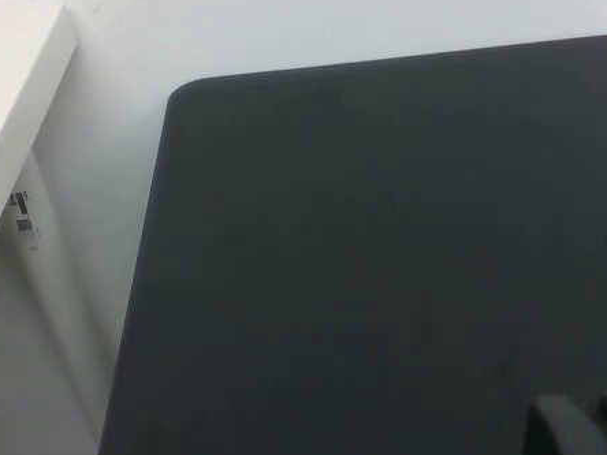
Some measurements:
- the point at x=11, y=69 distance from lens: 60 centimetres.
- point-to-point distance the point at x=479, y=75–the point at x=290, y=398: 33 centimetres.
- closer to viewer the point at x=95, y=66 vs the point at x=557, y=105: The point at x=557, y=105.
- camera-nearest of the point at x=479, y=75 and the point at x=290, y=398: The point at x=290, y=398.
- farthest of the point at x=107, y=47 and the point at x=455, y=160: The point at x=107, y=47.
